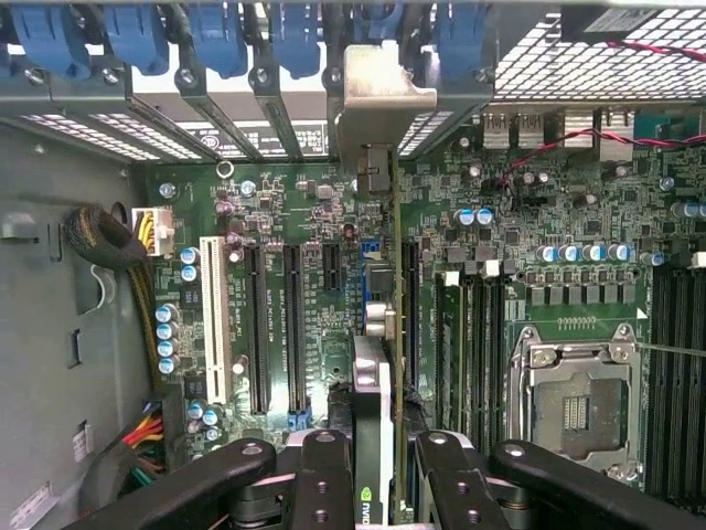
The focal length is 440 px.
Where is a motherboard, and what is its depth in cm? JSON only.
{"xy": [531, 262], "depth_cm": 23.8}
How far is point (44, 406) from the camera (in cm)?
15.4
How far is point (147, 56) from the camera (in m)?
0.11
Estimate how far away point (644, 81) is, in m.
0.17
